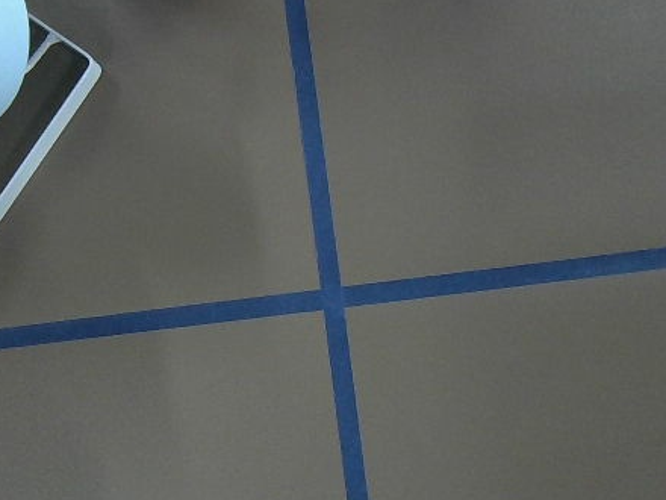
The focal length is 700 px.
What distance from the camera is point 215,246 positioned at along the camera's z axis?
33.5 centimetres

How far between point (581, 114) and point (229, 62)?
6.70 inches

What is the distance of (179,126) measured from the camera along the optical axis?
337 millimetres

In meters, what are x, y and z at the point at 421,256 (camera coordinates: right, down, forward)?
(0.042, 0.003, 0.337)

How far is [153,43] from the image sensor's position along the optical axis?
1.110 feet

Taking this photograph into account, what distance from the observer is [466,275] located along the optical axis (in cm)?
33.8

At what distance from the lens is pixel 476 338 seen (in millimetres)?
336

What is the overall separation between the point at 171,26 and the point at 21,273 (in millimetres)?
141

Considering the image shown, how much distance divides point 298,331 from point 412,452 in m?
0.077

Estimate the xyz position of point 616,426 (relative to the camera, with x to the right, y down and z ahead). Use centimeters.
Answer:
(13.0, 8.1, 33.6)

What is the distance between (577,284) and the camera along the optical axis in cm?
33.9

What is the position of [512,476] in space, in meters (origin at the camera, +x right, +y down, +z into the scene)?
(0.082, 0.105, 0.334)

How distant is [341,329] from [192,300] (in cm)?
7.2

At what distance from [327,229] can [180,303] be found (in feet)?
0.258

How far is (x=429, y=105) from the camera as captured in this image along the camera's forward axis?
34.1cm

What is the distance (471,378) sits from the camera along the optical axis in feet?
1.100

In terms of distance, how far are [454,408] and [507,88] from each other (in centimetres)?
15.3

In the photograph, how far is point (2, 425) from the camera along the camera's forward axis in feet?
1.075
